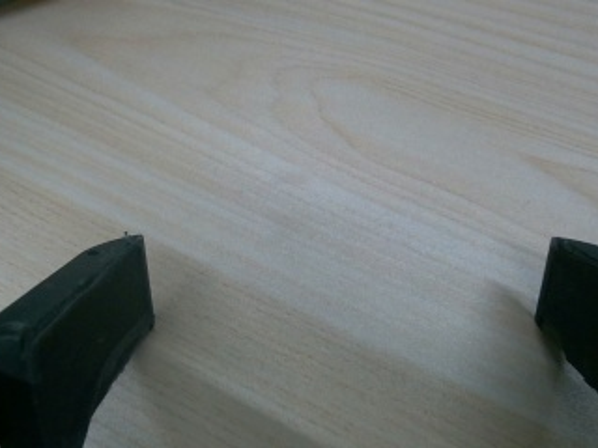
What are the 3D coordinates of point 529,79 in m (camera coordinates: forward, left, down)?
(0.132, -0.077, -0.048)

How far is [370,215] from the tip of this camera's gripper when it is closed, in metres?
0.014

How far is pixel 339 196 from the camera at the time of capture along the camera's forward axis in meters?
0.113

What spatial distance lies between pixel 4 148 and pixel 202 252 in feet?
0.238

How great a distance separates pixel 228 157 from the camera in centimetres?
11.9

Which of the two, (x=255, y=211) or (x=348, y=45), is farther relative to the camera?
(x=348, y=45)

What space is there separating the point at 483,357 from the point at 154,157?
0.337 ft

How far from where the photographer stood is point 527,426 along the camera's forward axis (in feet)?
0.281

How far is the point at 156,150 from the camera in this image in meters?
0.121

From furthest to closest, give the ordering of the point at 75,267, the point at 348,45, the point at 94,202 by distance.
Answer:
the point at 348,45, the point at 94,202, the point at 75,267

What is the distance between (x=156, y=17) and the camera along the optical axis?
0.149m

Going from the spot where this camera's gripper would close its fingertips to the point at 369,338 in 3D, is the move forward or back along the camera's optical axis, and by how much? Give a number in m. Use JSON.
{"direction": "back", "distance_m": 0.017}

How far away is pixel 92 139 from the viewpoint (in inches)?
4.86

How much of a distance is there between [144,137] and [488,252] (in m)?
0.104

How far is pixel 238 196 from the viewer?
113 millimetres

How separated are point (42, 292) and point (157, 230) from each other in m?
0.048

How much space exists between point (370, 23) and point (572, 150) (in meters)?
0.080

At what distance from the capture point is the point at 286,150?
12.0 centimetres

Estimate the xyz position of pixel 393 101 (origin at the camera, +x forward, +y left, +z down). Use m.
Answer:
(0.128, -0.030, -0.039)

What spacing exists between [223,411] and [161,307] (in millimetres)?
29

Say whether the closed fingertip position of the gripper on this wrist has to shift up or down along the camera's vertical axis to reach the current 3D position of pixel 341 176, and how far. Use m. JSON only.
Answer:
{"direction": "up", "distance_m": 0.022}

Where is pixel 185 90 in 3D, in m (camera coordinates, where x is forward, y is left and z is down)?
(0.132, 0.037, -0.043)

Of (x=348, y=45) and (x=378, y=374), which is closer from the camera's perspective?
(x=378, y=374)

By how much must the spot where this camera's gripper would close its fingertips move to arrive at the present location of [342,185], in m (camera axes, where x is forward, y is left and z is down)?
(0.002, -0.001, -0.019)

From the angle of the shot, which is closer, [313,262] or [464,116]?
[313,262]

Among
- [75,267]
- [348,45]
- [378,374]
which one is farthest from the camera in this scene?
[348,45]

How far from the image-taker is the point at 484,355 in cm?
9.3
